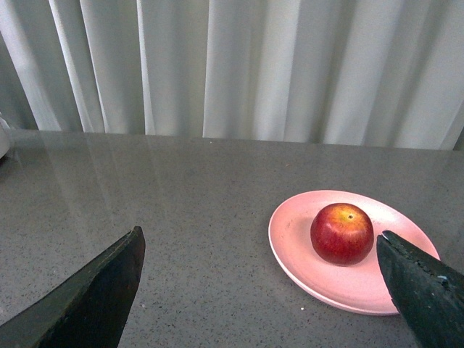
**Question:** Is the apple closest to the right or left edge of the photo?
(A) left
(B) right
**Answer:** (B) right

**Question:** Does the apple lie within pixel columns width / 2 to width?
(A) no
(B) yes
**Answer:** (B) yes

